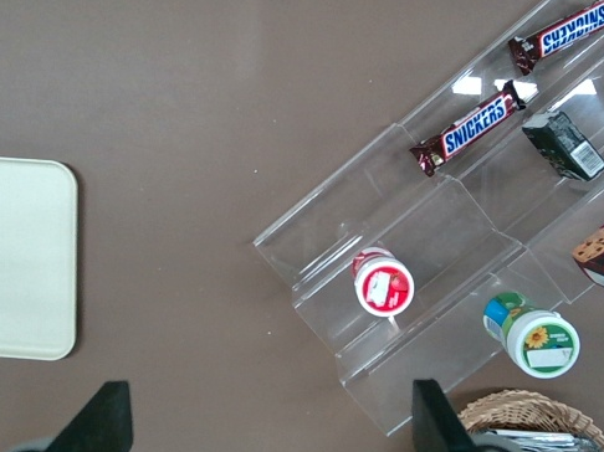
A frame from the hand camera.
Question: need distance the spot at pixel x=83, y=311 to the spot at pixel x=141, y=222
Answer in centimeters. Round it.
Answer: 14

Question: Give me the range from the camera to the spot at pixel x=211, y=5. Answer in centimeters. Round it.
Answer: 58

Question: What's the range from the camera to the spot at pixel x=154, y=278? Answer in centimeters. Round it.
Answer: 63

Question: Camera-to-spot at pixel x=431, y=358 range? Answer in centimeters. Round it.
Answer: 53

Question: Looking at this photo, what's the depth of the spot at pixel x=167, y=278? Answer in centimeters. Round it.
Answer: 63

